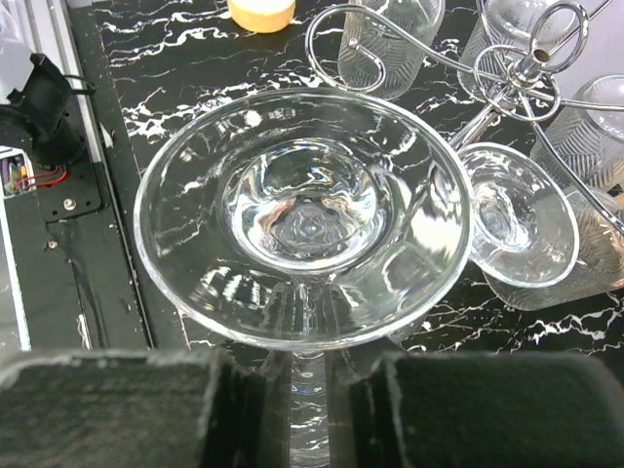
So how far away from us is the spot at <123, 50> in this picture? (Unit: cm) A rough figure will do. Just the number. Answer: 58
ok so the spot at <346, 163> and the spot at <29, 154>, which one is further away from the camera in this shot Answer: spot at <29, 154>
For this image, determine the depth of the spot at <142, 95>. (Unit: cm) A rough figure will do. Just the number. Answer: 56
Which is further into the scene, the spot at <444, 452> or the spot at <48, 220>? Answer: spot at <48, 220>
How far into the scene is the spot at <14, 197>, counting from the camera? (Unit: cm) A rough figure will do. Just the number. Answer: 48
Estimate the real-world distance between the spot at <142, 95> and the spot at <123, 50>. (Unit: cm) A rough figure will do. Just the number. Answer: 9
